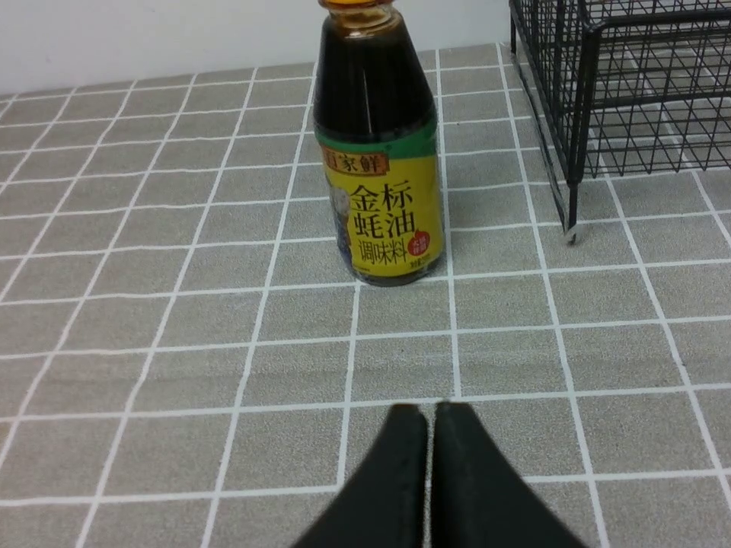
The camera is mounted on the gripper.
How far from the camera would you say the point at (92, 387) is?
It's roughly 12.6 inches from the lens.

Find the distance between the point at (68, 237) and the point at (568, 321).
I get 11.3 inches.

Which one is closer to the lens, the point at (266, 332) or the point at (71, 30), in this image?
The closer one is the point at (266, 332).

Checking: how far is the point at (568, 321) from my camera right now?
The point at (568, 321) sits about 12.5 inches away.

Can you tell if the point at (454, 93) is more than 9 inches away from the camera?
Yep

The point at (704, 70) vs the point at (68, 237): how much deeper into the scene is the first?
2.9 inches farther.

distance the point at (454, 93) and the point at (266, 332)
I'd say 10.2 inches.

